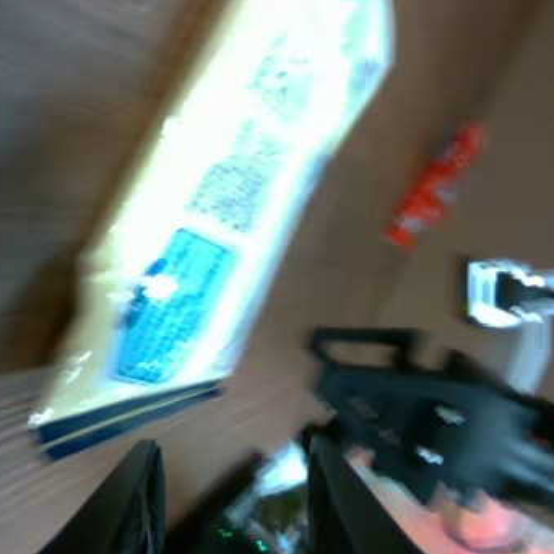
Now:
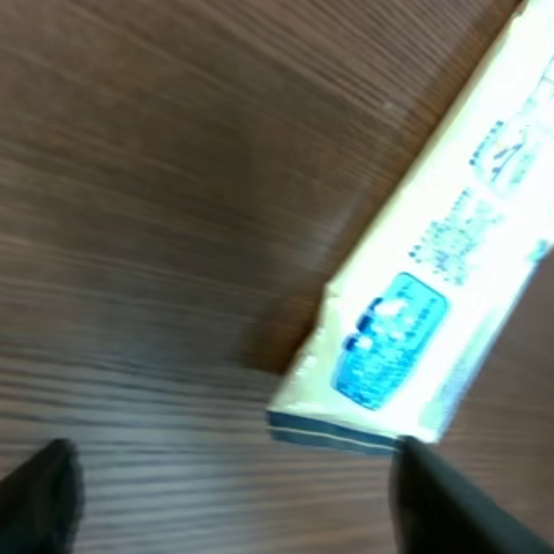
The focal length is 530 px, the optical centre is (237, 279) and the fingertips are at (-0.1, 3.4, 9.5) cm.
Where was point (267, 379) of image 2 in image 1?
[24, 379]
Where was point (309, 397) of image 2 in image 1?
[89, 394]
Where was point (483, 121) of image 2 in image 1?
[262, 39]
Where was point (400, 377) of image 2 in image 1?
[193, 340]
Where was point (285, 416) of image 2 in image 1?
[61, 424]
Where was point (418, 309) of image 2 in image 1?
[206, 266]
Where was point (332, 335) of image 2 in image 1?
[103, 318]
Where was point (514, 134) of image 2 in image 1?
[297, 48]
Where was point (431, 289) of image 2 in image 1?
[218, 242]
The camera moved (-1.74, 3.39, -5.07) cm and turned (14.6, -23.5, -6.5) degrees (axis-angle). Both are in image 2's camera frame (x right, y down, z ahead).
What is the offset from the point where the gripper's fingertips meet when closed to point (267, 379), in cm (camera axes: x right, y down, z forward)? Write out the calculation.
In image 1: (24, 379)
Lens distortion: small
Corrected for the turn = (24, 379) rotated by (-14.6, 23.5, 6.5) degrees = (228, 503)
Disparity in y = 503 - 379 = 124 px
Pixels from centre = 503 - 279 = 224 px
Depth = (focal length * move down - pixels from centre * move ahead) / disparity = (530 * 3.39 - 224 * (-5.07)) / 124 = (1796.7 - (-1135.68)) / 124 = 2932.38 / 124 = 23.6 cm
Right of the camera = (x - centre x) * depth / focal length = (267 - 237) * 23.6 / 530 = 1.3 cm
Down from the camera = (y - centre y) * depth / focal length = (379 - 279) * 23.6 / 530 = 4.5 cm
From the fingertips = (right, down, depth) - fingertips = (1.3, 4.5, 23.6) - (-0.1, 3.4, 9.5) = (1.4, 1.1, 14.1) cm
Between the fingers? no
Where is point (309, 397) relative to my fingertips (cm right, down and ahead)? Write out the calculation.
In image 1: (89, 394)
Lens distortion: small
Corrected for the turn = (89, 394) rotated by (-14.6, 23.5, 6.5) degrees = (287, 535)
Disparity in y = 535 - 397 = 138 px
Pixels from centre = 535 - 279 = 256 px
Depth = (focal length * move down - pixels from centre * move ahead) / disparity = (530 * 3.39 - 256 * (-5.07)) / 138 = (1796.7 - (-1297.92)) / 138 = 3094.62 / 138 = 22.4 cm
Right of the camera = (x - centre x) * depth / focal length = (309 - 237) * 22.4 / 530 = 3.0 cm
Down from the camera = (y - centre y) * depth / focal length = (397 - 279) * 22.4 / 530 = 5.0 cm
From the fingertips = (right, down, depth) - fingertips = (3.0, 5.0, 22.4) - (-0.1, 3.4, 9.5) = (3.1, 1.6, 12.9) cm
Between the fingers? no
